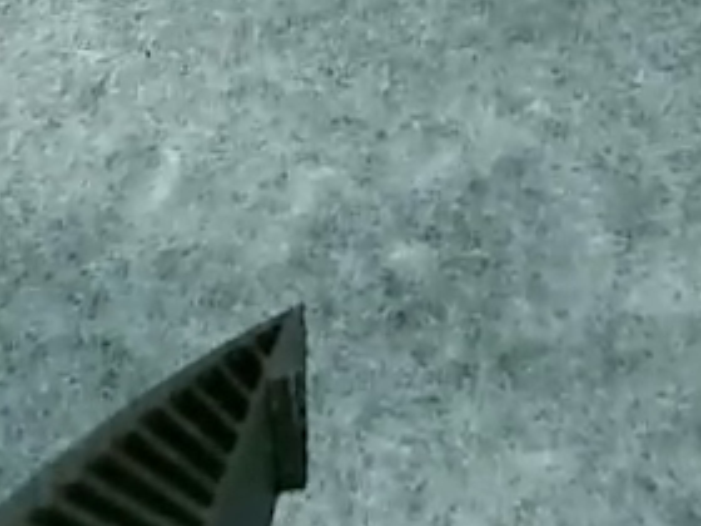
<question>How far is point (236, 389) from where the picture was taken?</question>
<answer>I'd estimate 4.6 in.</answer>
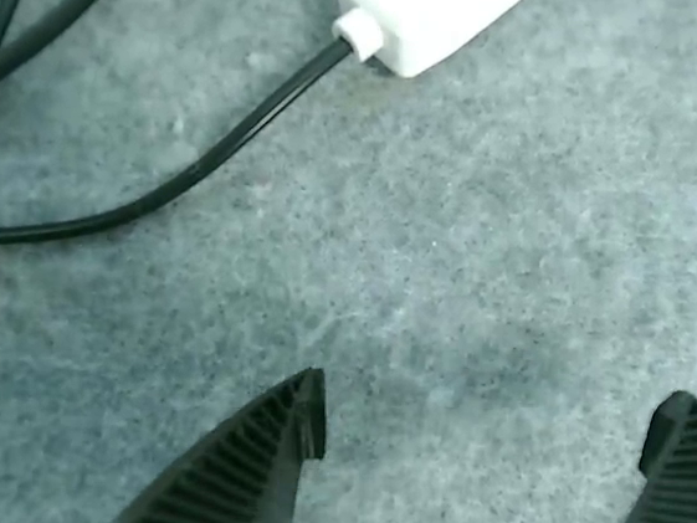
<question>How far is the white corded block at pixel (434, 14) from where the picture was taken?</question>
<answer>I'd estimate 5.2 in.</answer>
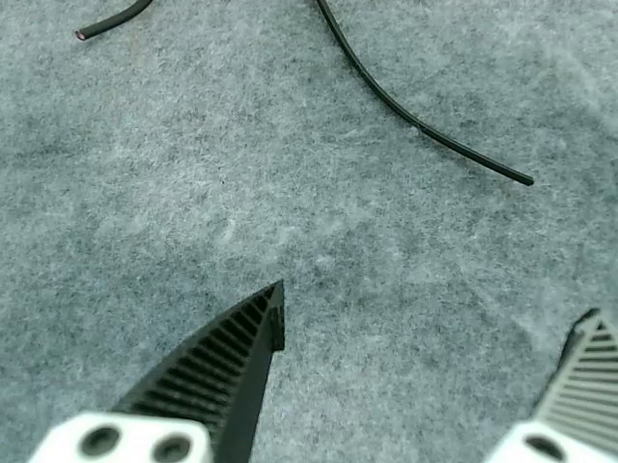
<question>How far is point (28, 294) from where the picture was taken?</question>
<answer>I'd estimate 7.2 in.</answer>
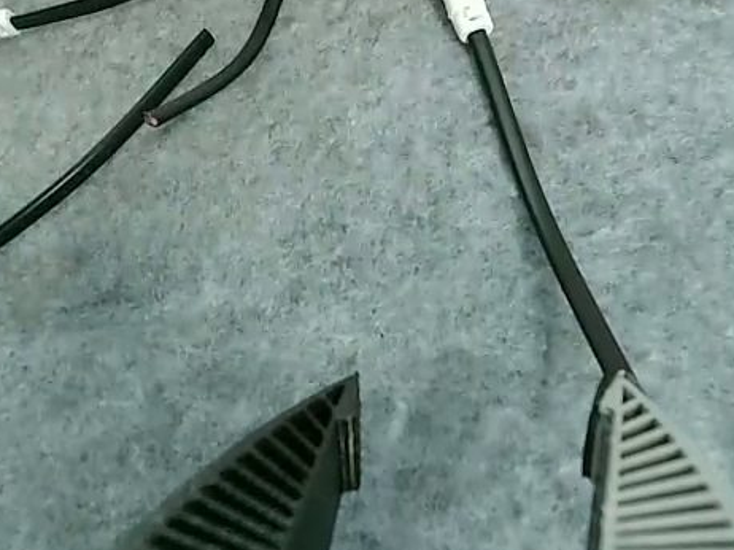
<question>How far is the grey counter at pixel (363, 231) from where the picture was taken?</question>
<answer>I'd estimate 7.5 in.</answer>
